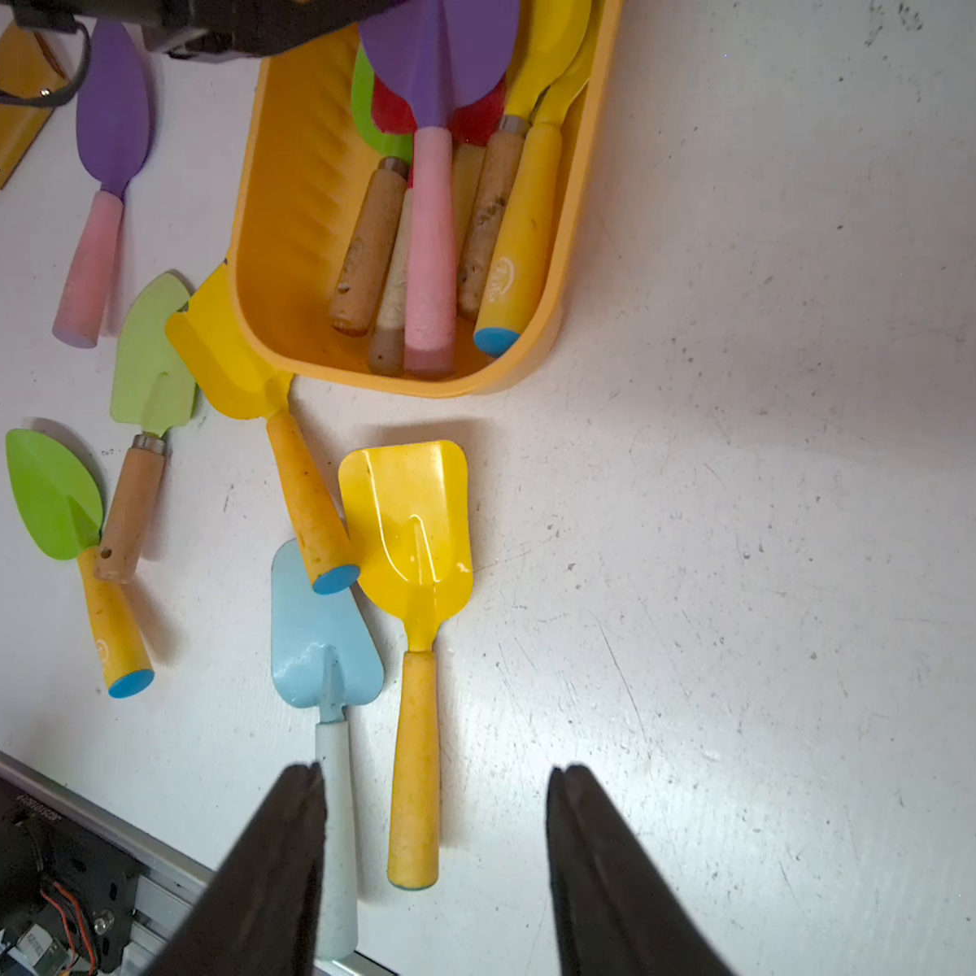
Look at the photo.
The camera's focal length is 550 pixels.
(1) Would the left-right distance between the pink handle seen at (89, 279) and the yellow shovel seen at (241, 384) start shrinking if the pink handle seen at (89, 279) rolled toward the right of the picture?
A: no
B: yes
Solution: B
(2) Going by the picture, should the yellow shovel seen at (241, 384) be shifted left or right to make it less off-centre?
A: right
B: left
Solution: A
(3) Is the pink handle seen at (89, 279) most distant from the left or right edge of the photo?
A: left
B: right
Solution: B
